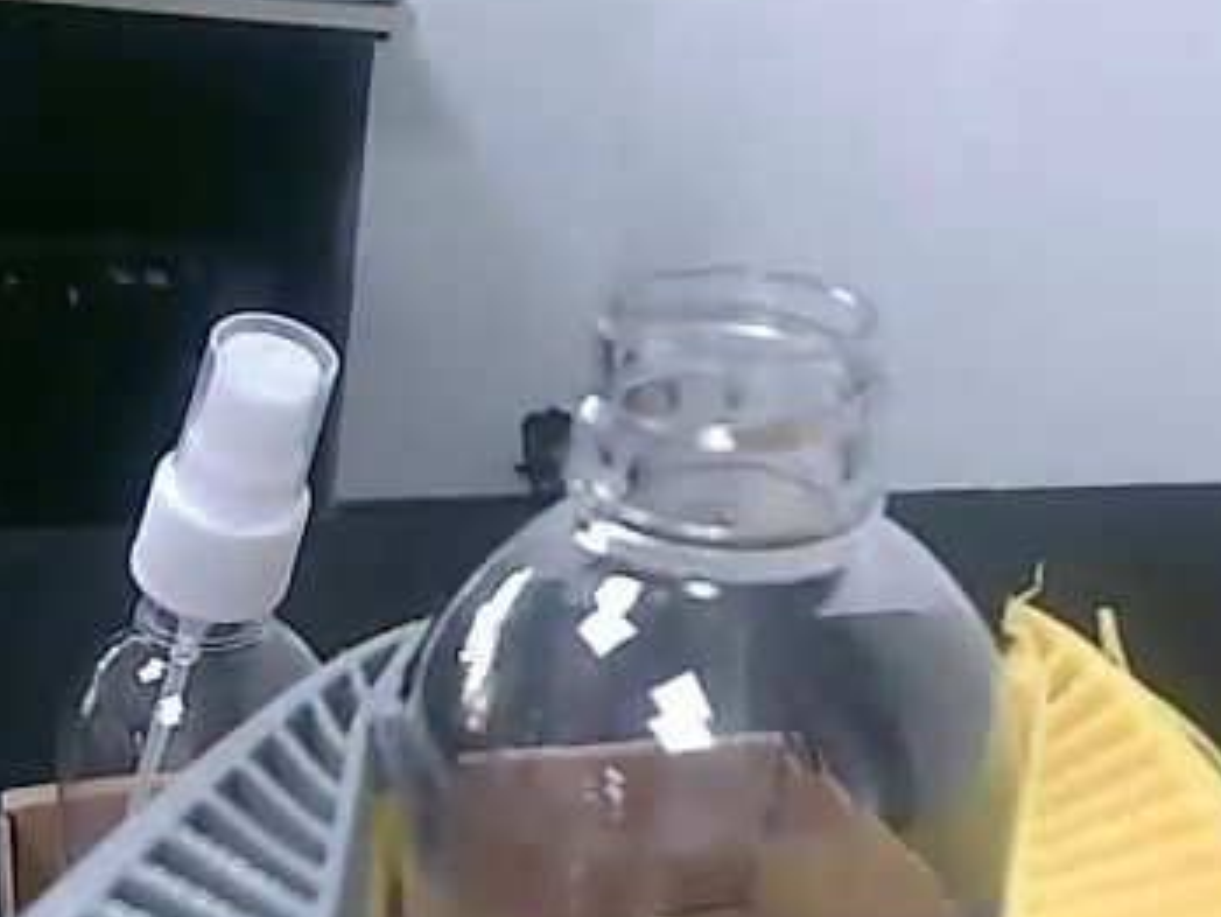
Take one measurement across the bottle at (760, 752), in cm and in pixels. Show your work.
True span ≈ 4.4 cm
Edge pixels: (383, 752), (1016, 752)
Span in pixels = 1016 − 383 = 633 px
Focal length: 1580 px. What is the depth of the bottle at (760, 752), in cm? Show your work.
Depth = focal length × true span / span in pixels = 1580 × 4.4 / 633 = 11.0 cm
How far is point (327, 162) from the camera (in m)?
1.62
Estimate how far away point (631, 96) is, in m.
1.66
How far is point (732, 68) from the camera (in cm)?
146.0
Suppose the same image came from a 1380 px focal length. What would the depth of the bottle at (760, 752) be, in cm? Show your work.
Depth = focal length × true span / span in pixels = 1380 × 4.4 / 633 = 9.6 cm
